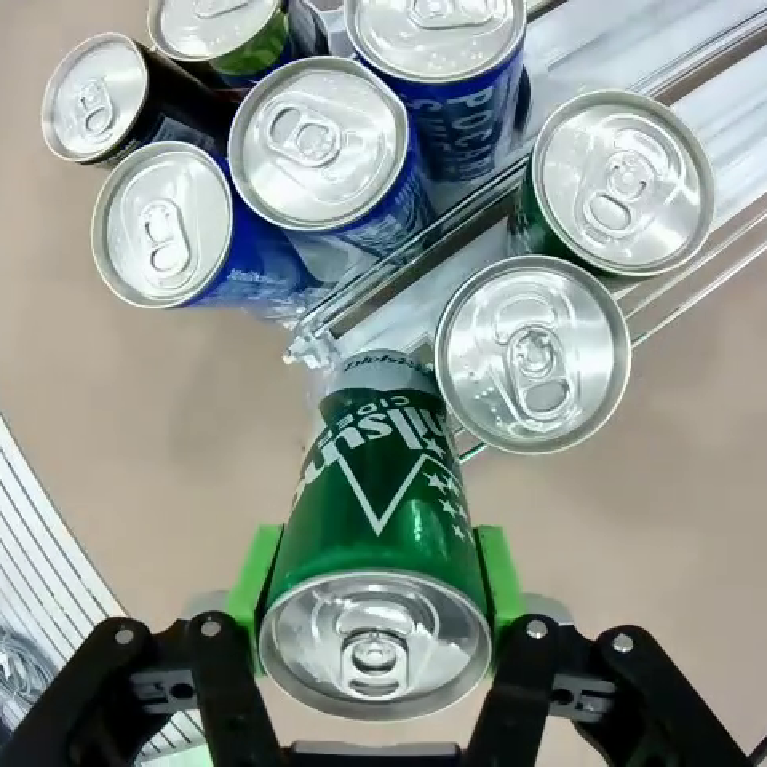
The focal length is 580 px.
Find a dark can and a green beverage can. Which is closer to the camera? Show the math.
Dark can: pixel (115, 99), depth: about 17.3 cm
Green beverage can: pixel (374, 631), depth: about 10.5 cm
Comparison: 10.5 < 17.3
Closer: green beverage can
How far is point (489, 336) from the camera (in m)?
0.148
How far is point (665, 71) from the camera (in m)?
0.235
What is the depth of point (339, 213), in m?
0.149
